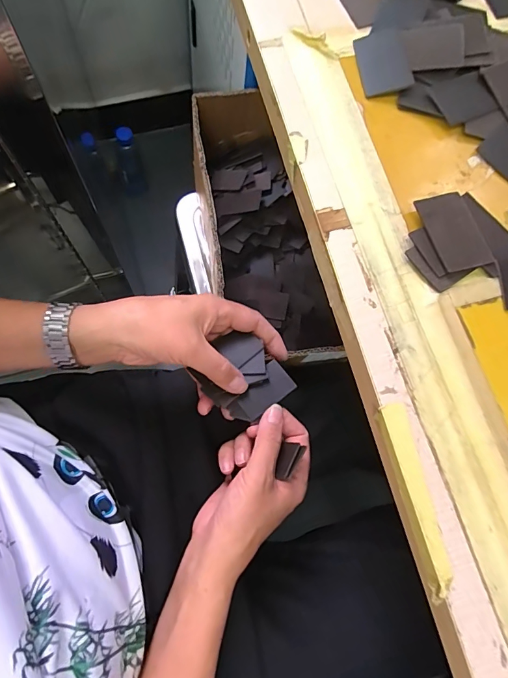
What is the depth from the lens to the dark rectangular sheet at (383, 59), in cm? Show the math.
Edges: (374, 31), (390, 94)
Physical span across the line of sight ~ 5.0 cm
Span in pixels = sqrt((390 - 374)**2 + (94 - 31)**2) = 65 px
Focal length ~ 400 px
Depth = focal length * physical span / span in pixels = 400 * 5.0 / 65 = 30.8 cm
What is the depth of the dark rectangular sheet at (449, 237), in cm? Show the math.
Edges: (435, 196), (472, 268)
Physical span across the line of sight ~ 5.4 cm
Span in pixels = sqrt((472 - 435)**2 + (268 - 196)**2) = 81 px
Depth = focal length * physical span / span in pixels = 400 * 5.4 / 81 = 26.7 cm
